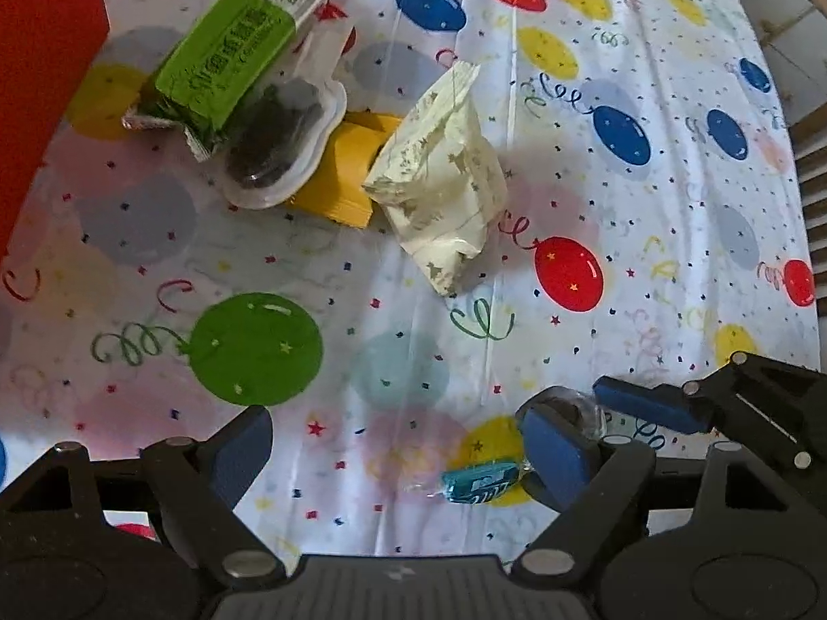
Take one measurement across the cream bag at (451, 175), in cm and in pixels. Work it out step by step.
Real span ~ 5.3 cm
Edge pixels: (390, 136), (503, 208)
Span in the image = sqrt((503 - 390)**2 + (208 - 136)**2) = 134 px
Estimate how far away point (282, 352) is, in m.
0.19
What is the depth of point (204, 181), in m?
0.20
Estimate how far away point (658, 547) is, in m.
0.06
